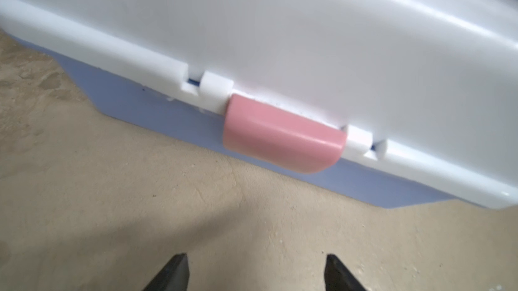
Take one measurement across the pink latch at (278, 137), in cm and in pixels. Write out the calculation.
Physical size ≈ 4.7 cm
Endpoints: (224, 119), (339, 158)
Size in pixels = √((339 - 224)² + (158 - 119)²) = 121 px
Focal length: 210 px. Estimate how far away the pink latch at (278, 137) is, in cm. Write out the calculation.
Depth = focal length · physical size / size in pixels = 210 · 4.7 / 121 = 8.2 cm
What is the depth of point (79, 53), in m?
0.081
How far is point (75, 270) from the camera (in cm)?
11.6
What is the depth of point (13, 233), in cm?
11.6
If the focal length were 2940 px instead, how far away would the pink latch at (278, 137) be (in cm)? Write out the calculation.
Depth = focal length · physical size / size in pixels = 2940 · 4.7 / 121 = 114.2 cm
